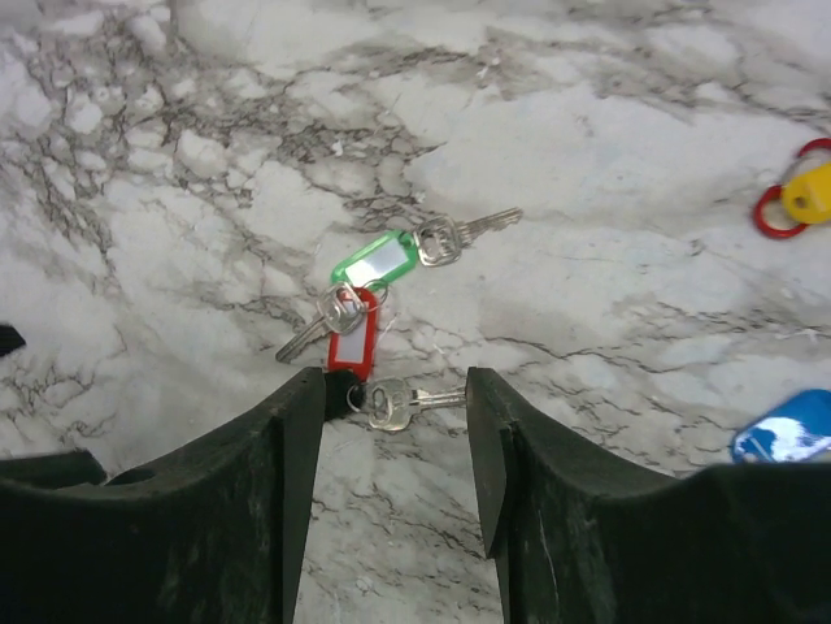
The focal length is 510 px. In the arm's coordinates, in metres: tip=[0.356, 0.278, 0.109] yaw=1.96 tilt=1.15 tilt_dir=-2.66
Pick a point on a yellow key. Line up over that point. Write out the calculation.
Yellow key: pixel (806, 195)
Going straight down, the gripper lands at: (441, 403)
Gap right in the image ≈ 0.160 m
Gap up in the image ≈ 0.080 m
Image right, in the arm's axes = (cos(yaw), sin(yaw)) = (cos(1.96), sin(1.96)) = (-0.379, 0.925)
Image up, in the arm's axes = (-sin(yaw), cos(yaw)) = (-0.925, -0.379)
Move = gap right × image right + gap up × image up = 0.160 × (-0.379, 0.925) + 0.080 × (-0.925, -0.379) = (-0.135, 0.118) m
Goal = tip + move = (0.356, 0.278) + (-0.135, 0.118) = (0.221, 0.396) m
Distance to move = √((-0.135)² + 0.118²) = 0.179 m
Lined up to begin with (within 0.02 m)? 0.179 ≥ 0.02, so no
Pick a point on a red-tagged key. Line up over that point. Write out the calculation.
Red-tagged key: pixel (351, 350)
Going straight down, the gripper lands at: (441, 403)
Gap right in the image ≈ -0.043 m
Gap up in the image ≈ 0.026 m
Image right, in the arm's axes = (cos(yaw), sin(yaw)) = (cos(1.96), sin(1.96)) = (-0.379, 0.925)
Image up, in the arm's axes = (-sin(yaw), cos(yaw)) = (-0.925, -0.379)
Move = gap right × image right + gap up × image up = -0.043 × (-0.379, 0.925) + 0.026 × (-0.925, -0.379) = (-0.008, -0.050) m
Goal = tip + move = (0.356, 0.278) + (-0.008, -0.050) = (0.348, 0.228) m
Distance to move = √((-0.008)² + (-0.050)²) = 0.051 m
Lined up to begin with (within 0.02 m)? 0.051 ≥ 0.02, so no
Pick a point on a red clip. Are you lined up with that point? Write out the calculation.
Red clip: pixel (803, 152)
Going straight down, the gripper lands at: (441, 403)
Gap right in the image ≈ 0.167 m
Gap up in the image ≈ 0.103 m
Image right, in the arm's axes = (cos(yaw), sin(yaw)) = (cos(1.96), sin(1.96)) = (-0.379, 0.925)
Image up, in the arm's axes = (-sin(yaw), cos(yaw)) = (-0.925, -0.379)
Move = gap right × image right + gap up × image up = 0.167 × (-0.379, 0.925) + 0.103 × (-0.925, -0.379) = (-0.159, 0.115) m
Goal = tip + move = (0.356, 0.278) + (-0.159, 0.115) = (0.197, 0.393) m
Distance to move = √((-0.159)² + 0.115²) = 0.196 m
Lined up (within 0.02 m)? 0.196 ≥ 0.02, so no
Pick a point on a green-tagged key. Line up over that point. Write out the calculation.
Green-tagged key: pixel (391, 256)
Going straight down, the gripper lands at: (441, 403)
Gap right in the image ≈ -0.023 m
Gap up in the image ≈ 0.072 m
Image right, in the arm's axes = (cos(yaw), sin(yaw)) = (cos(1.96), sin(1.96)) = (-0.379, 0.925)
Image up, in the arm's axes = (-sin(yaw), cos(yaw)) = (-0.925, -0.379)
Move = gap right × image right + gap up × image up = -0.023 × (-0.379, 0.925) + 0.072 × (-0.925, -0.379) = (-0.058, -0.049) m
Goal = tip + move = (0.356, 0.278) + (-0.058, -0.049) = (0.298, 0.229) m
Distance to move = √((-0.058)² + (-0.049)²) = 0.076 m
Lined up to begin with (within 0.02 m)? 0.076 ≥ 0.02, so no
